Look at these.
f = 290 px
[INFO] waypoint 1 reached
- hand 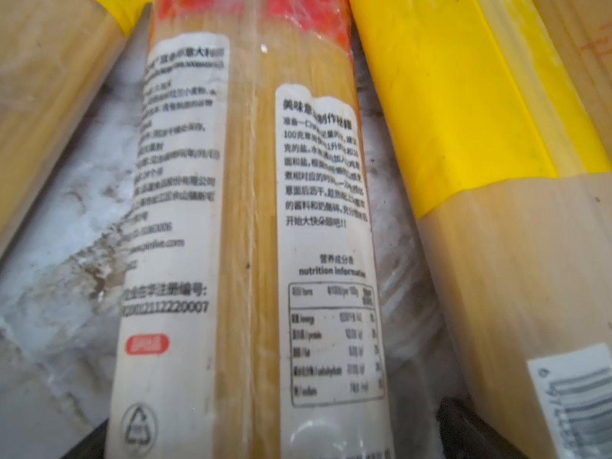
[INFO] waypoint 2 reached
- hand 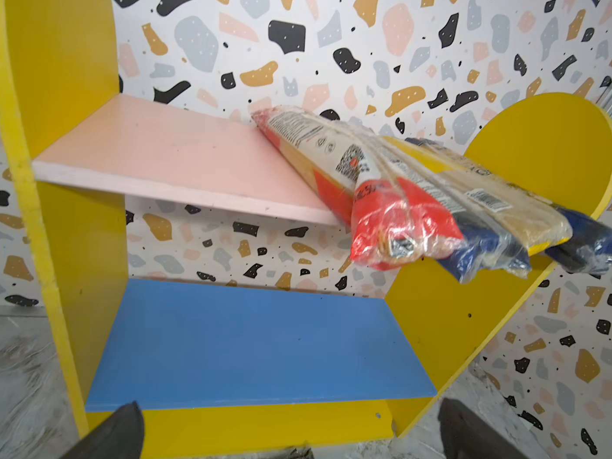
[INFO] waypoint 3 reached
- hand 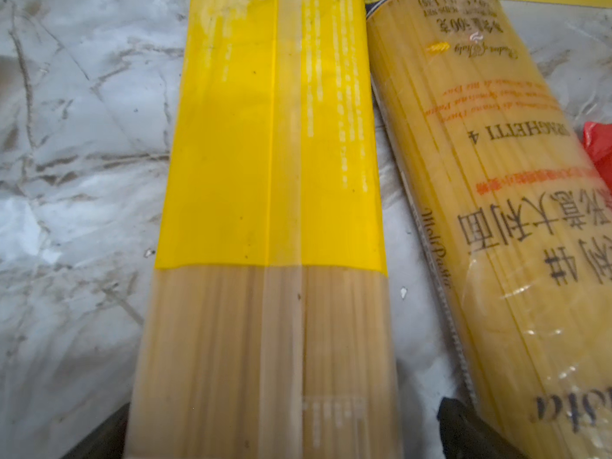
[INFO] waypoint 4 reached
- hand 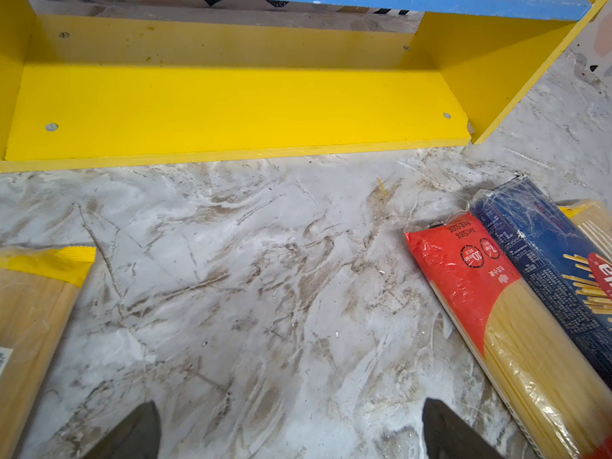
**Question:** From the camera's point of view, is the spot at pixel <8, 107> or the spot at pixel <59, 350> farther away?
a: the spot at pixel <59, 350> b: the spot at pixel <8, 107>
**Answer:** b

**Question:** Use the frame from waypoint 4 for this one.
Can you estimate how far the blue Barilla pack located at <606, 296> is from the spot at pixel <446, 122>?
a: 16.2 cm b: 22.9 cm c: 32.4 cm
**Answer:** b

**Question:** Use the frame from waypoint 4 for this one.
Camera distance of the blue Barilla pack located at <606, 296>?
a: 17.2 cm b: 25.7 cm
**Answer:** b

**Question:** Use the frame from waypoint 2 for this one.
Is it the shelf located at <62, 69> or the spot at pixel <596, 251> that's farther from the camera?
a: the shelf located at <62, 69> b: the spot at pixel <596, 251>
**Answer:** b

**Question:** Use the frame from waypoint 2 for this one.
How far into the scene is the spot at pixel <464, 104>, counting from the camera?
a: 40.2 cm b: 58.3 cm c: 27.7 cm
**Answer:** b

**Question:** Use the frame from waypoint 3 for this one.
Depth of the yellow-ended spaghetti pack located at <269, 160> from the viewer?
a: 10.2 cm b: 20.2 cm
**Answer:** a

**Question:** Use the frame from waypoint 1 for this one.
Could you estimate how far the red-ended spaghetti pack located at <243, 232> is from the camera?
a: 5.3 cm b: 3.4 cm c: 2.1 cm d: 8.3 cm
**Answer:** d

